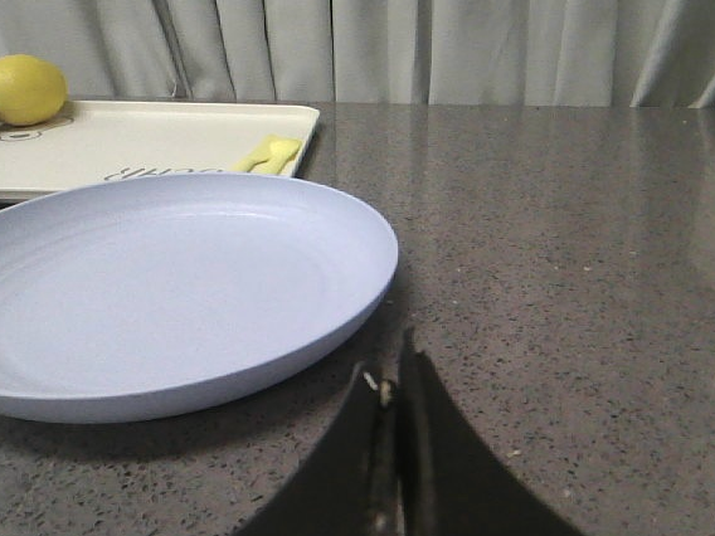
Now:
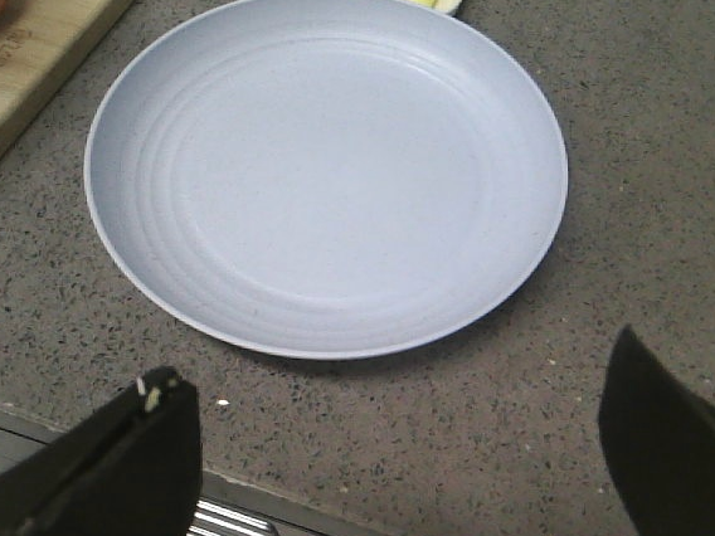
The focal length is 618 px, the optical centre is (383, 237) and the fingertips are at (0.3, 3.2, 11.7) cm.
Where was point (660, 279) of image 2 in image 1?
[513, 320]
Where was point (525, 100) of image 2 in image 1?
[358, 217]
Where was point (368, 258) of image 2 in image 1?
[213, 350]
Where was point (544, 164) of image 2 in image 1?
[383, 257]
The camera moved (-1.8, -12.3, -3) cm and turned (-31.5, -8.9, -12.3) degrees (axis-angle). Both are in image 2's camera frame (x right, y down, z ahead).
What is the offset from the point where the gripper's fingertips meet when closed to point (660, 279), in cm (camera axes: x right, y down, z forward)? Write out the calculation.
In image 1: (513, 320)
Lens distortion: small
Without the rotation = (513, 320) rotated by (31.5, 8.9, 12.3) degrees = (649, 4)
Disparity in y = 4 - 279 = -275 px
Pixels from centre = 4 - 237 = -233 px
Depth = (focal length × move down - pixels from centre × move ahead) / disparity = (618 × (-12.3) - (-233) × (-3)) / (-275) = (-7601.4 - 699) / (-275) = -8300.4 / (-275) = 30.2 cm
Right of the camera = (x - centre x) × depth / focal length = (660 - 383) × 30.2 / 618 = 13.5 cm
Down from the camera = (y - centre y) × depth / focal length = (279 - 237) × 30.2 / 618 = 2.1 cm
Offset = (right, down, depth) - fingertips = (13.5, 2.1, 30.2) - (0.3, 3.2, 11.7) = (13.2, -1.1, 18.5) cm
Would the fingertips close on that exact spot? no
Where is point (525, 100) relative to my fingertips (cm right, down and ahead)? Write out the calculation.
In image 1: (358, 217)
Lens distortion: small
Without the rotation = (358, 217) rotated by (31.5, 8.9, 12.3) degrees = (509, -164)
Disparity in y = -164 - 100 = -264 px
Pixels from centre = -164 - 237 = -401 px
Depth = (focal length × move down - pixels from centre × move ahead) / disparity = (618 × (-12.3) - (-401) × (-3)) / (-264) = (-7601.4 - 1203) / (-264) = -8804.4 / (-264) = 33.4 cm
Right of the camera = (x - centre x) × depth / focal length = (525 - 383) × 33.4 / 618 = 7.7 cm
Down from the camera = (y - centre y) × depth / focal length = (100 - 237) × 33.4 / 618 = -7.4 cm
Offset = (right, down, depth) - fingertips = (7.7, -7.4, 33.4) - (0.3, 3.2, 11.7) = (7.4, -10.6, 21.7) cm
Would the fingertips close on that exact spot? no
